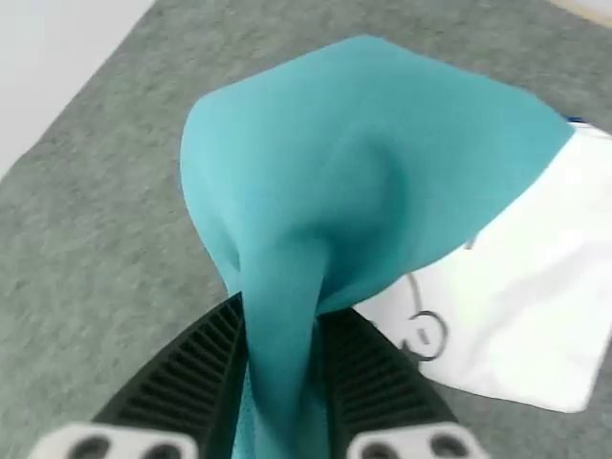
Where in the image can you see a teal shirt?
(382, 162)

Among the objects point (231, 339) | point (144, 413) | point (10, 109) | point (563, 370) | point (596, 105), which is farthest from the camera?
point (10, 109)

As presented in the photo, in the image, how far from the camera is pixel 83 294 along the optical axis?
1.259ft

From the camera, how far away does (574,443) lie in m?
0.281

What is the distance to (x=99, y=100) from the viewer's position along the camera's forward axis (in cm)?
43.5

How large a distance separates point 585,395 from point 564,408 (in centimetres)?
1.6

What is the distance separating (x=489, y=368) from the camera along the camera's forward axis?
11.27 inches

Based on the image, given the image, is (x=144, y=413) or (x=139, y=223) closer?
(x=144, y=413)

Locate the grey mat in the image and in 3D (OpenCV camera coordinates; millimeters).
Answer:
[85, 219], at (-214, -10, 403)

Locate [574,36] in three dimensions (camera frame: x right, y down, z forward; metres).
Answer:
(0.209, -0.156, 0.349)

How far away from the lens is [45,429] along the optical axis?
0.359 m

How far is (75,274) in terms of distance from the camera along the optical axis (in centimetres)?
39.0

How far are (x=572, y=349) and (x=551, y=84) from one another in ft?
0.668

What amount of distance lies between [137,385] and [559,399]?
0.283 m

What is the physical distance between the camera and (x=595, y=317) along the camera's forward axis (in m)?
0.281

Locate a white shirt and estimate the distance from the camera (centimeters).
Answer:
[535, 286], 28.5 centimeters

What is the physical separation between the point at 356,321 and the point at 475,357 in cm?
20.4

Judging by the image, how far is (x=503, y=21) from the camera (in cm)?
36.4

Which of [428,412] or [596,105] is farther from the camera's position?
[596,105]

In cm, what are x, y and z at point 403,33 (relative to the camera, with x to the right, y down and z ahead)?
(7.7, -17.2, 38.0)
